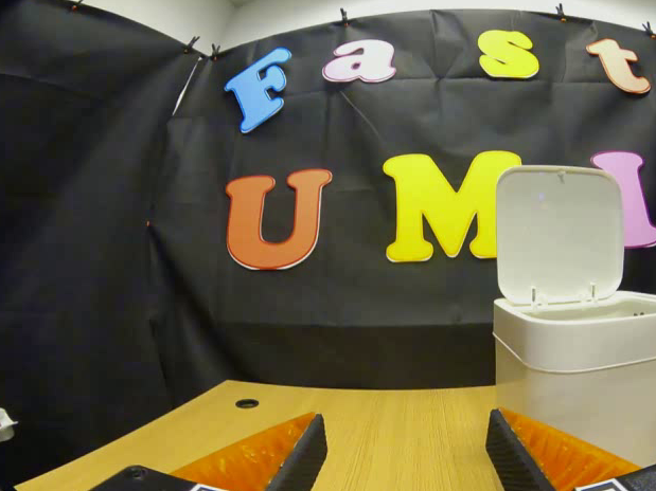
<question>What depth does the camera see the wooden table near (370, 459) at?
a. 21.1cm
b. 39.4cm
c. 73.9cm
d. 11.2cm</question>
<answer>b</answer>
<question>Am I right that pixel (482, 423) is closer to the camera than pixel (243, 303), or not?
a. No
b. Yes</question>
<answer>b</answer>
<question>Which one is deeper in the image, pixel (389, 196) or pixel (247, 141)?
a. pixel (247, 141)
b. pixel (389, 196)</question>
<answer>a</answer>
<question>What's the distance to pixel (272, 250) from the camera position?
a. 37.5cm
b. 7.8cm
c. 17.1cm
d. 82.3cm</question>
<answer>d</answer>
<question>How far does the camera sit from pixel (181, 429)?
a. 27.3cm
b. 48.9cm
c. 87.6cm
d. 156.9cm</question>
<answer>b</answer>
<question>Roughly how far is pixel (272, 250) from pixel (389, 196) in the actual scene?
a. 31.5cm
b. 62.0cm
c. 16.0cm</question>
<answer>a</answer>
